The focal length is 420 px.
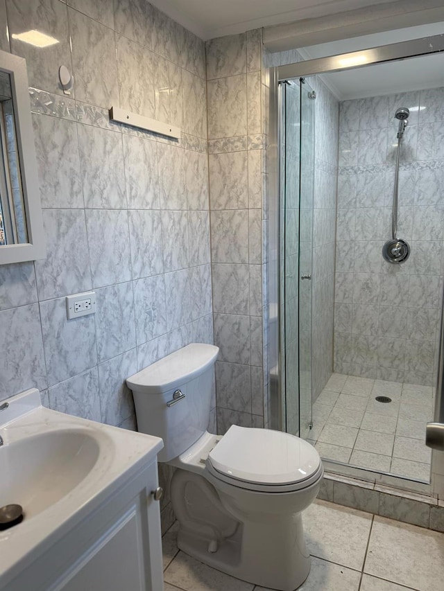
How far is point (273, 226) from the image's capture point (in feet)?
7.10

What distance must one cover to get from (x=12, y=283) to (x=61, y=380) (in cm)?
37

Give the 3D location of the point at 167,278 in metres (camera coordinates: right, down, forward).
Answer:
(-0.25, -0.08, 1.91)

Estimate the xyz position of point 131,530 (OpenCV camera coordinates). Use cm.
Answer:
(-23, 60, 107)

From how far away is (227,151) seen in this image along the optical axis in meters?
2.12

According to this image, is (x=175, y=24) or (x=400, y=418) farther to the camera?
(x=400, y=418)

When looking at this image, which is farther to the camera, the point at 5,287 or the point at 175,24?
the point at 175,24

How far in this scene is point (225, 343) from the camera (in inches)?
90.3

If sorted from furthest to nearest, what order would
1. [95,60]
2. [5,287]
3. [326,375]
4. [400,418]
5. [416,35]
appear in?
[326,375] > [400,418] > [416,35] > [95,60] > [5,287]

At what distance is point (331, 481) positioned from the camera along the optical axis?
2.17 meters

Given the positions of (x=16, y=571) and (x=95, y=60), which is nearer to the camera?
(x=16, y=571)

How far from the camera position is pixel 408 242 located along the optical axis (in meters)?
3.18

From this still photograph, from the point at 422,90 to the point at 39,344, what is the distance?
3045 millimetres

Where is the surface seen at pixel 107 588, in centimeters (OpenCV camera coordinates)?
(-27, 70, 99)

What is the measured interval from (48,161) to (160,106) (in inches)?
27.5

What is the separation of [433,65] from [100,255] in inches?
94.9

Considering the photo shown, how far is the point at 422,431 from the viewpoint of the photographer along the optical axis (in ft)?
8.56

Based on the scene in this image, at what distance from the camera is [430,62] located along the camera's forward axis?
251 centimetres

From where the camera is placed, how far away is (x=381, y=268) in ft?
10.9

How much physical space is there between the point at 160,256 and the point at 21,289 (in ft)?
2.35

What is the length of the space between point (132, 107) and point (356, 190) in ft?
7.22

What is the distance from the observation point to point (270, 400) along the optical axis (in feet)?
7.56

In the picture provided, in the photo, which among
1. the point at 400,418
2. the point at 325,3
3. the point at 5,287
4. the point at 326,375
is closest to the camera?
the point at 5,287
